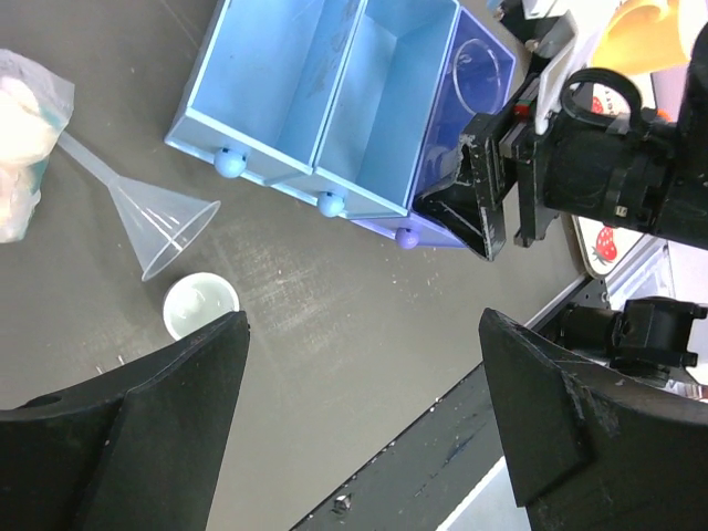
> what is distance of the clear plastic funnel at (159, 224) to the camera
247 mm
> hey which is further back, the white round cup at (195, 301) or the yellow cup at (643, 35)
the yellow cup
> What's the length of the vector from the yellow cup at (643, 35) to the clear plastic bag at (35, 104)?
584 mm
